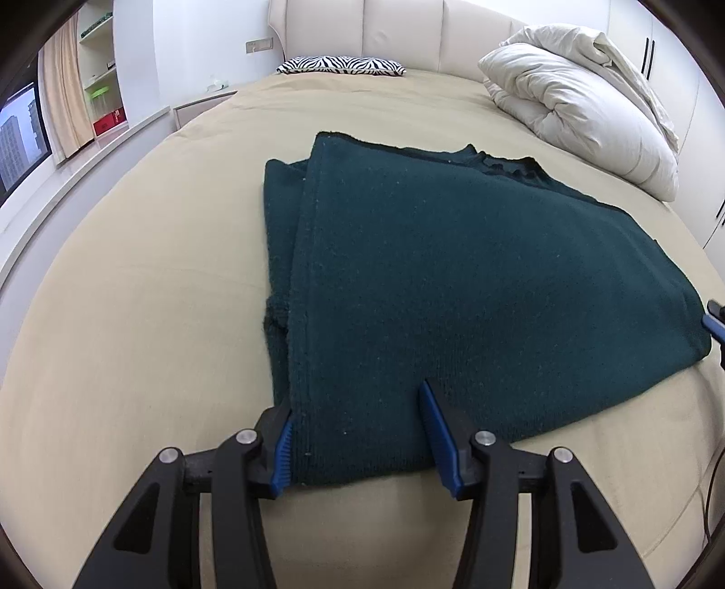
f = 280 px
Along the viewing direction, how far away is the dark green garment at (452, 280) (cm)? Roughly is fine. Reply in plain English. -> Estimated at 13cm.
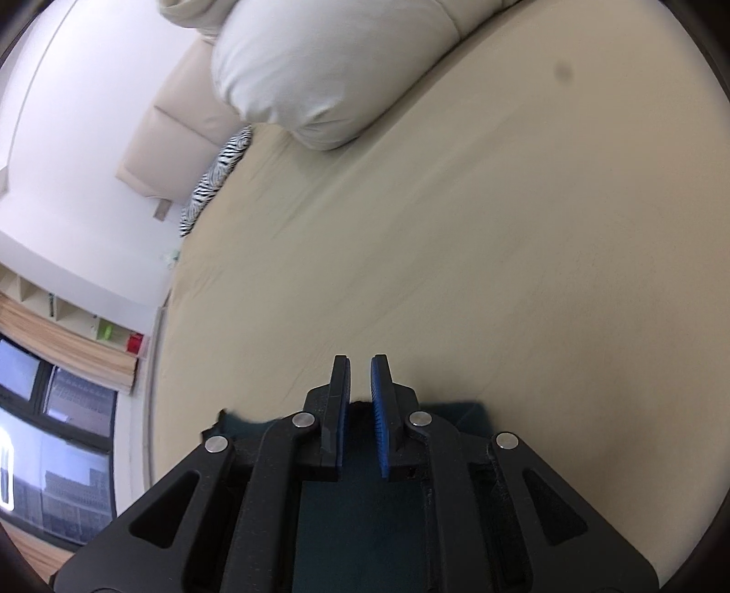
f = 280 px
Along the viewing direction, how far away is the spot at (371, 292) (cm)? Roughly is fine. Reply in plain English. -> Estimated at 17cm.
